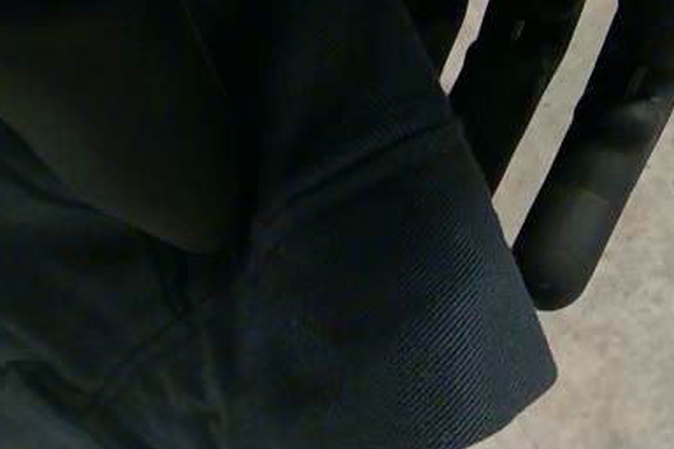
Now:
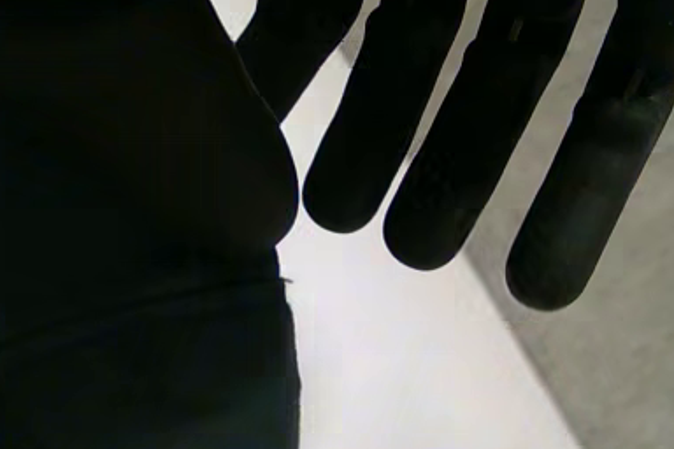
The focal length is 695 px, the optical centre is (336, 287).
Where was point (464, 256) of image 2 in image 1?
hidden
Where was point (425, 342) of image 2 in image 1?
out of view
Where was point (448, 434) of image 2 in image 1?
out of view
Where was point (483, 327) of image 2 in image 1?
out of view
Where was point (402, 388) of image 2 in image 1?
out of view
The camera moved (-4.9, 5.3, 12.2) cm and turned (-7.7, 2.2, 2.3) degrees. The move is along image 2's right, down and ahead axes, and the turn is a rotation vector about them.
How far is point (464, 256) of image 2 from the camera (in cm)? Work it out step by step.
In image 1: hidden, so can't triangulate
Depth ≈ 64.7 cm
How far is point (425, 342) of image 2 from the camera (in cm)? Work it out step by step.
In image 1: out of view, so can't triangulate
Depth ≈ 47.1 cm
